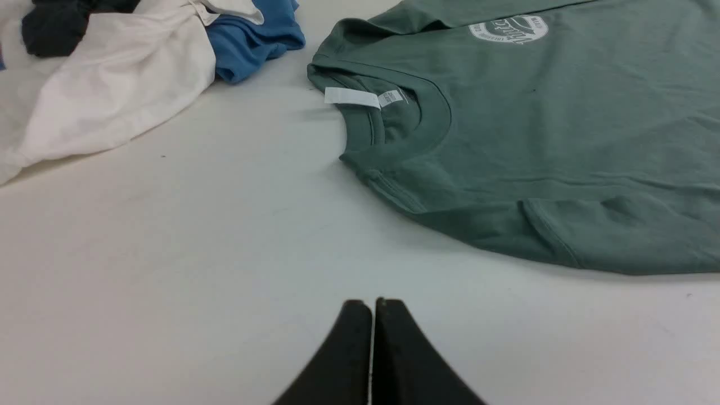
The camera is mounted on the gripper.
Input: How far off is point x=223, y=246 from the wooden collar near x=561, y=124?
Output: not found
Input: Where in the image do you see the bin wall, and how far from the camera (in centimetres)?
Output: not in the image
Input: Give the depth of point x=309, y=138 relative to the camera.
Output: around 40.1 cm
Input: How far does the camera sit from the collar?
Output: around 39.9 cm
